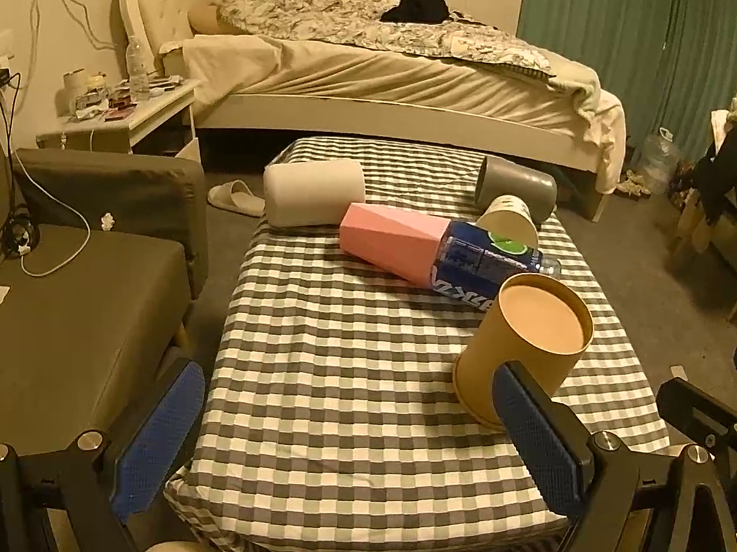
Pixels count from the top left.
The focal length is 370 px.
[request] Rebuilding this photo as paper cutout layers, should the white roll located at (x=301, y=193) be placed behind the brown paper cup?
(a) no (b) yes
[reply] b
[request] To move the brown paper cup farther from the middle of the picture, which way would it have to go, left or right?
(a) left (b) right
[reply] b
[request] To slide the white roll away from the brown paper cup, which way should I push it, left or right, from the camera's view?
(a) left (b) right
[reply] a
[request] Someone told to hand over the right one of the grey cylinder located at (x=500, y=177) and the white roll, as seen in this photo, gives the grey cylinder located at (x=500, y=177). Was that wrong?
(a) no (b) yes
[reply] a
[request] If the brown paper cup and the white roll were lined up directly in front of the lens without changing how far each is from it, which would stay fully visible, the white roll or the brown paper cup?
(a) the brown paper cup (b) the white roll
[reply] a
